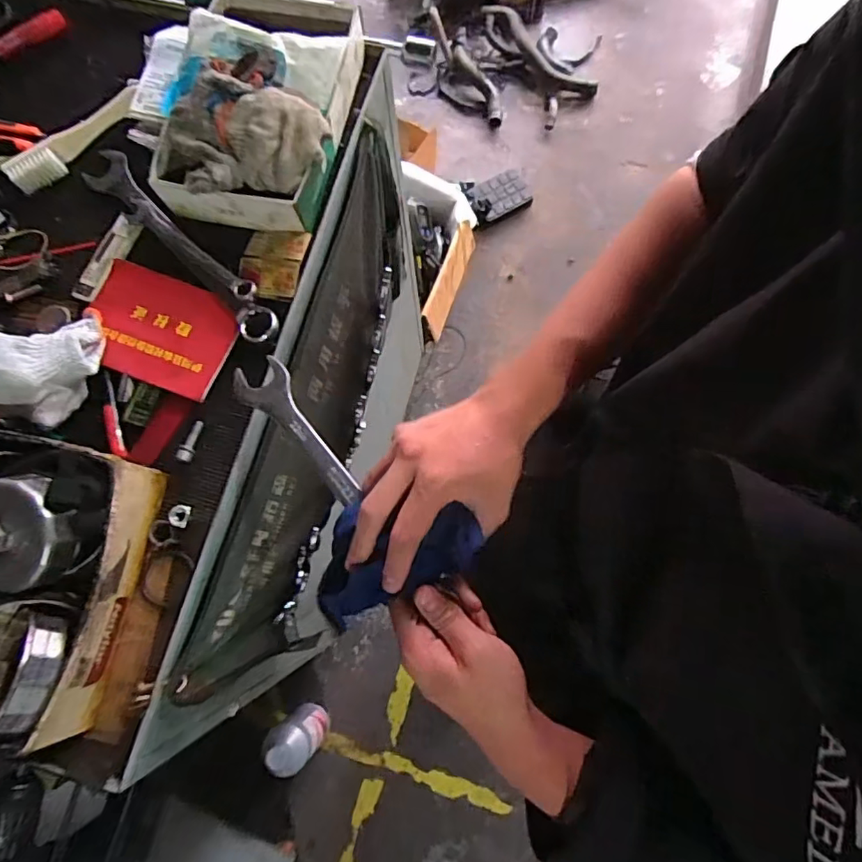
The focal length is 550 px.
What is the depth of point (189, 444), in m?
0.467
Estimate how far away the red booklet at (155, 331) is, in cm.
49.5
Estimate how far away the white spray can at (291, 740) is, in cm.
117.6
